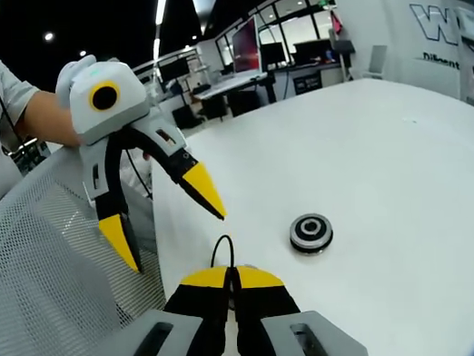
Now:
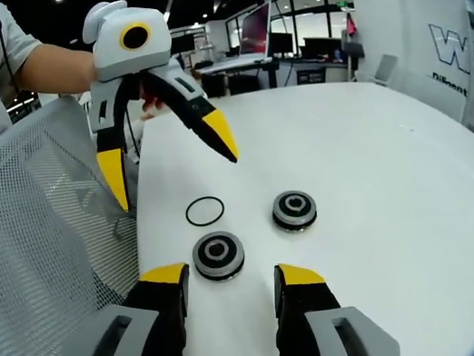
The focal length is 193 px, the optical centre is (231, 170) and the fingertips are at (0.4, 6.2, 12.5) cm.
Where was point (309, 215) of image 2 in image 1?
[325, 237]
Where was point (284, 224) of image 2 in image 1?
[302, 249]
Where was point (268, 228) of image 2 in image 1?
[287, 254]
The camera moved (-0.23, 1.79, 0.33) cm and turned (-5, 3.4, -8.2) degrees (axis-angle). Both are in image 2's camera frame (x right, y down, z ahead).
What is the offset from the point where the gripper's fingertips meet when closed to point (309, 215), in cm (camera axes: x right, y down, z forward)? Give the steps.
Match in image 1: (325, 237)
Lens distortion: too large to triangulate
Depth ≈ 15.9 cm
Right of the camera ≈ 6.9 cm
Down from the camera ≈ 4.0 cm
From the fingertips = (right, down, depth) - fingertips = (6.9, 4.0, 15.9) - (0.4, 6.2, 12.5) = (6.5, -2.2, 3.4) cm
Is that point where the fingertips would close? no
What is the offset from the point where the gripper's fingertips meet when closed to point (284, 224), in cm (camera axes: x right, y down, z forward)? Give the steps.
Match in image 1: (302, 249)
Lens distortion: too large to triangulate
Depth ≈ 16.5 cm
Right of the camera ≈ 4.8 cm
Down from the camera ≈ 4.9 cm
From the fingertips = (right, down, depth) - fingertips = (4.8, 4.9, 16.5) - (0.4, 6.2, 12.5) = (4.4, -1.3, 4.0) cm
Is that point where the fingertips would close? no
